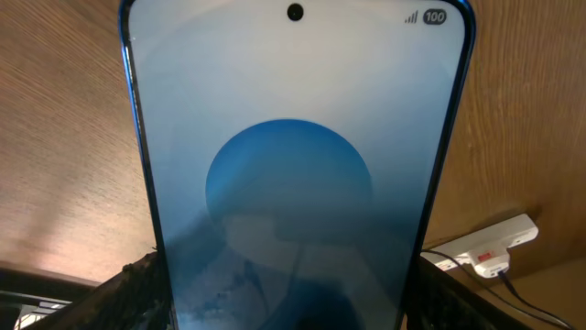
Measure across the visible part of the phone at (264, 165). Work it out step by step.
Physical span ≈ 7.7 cm
Opposite edges: (143, 165), (441, 165)
Span in pixels = 441 - 143 = 298 px
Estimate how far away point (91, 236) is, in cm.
30.5
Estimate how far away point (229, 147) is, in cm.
7.4
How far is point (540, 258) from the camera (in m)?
0.62
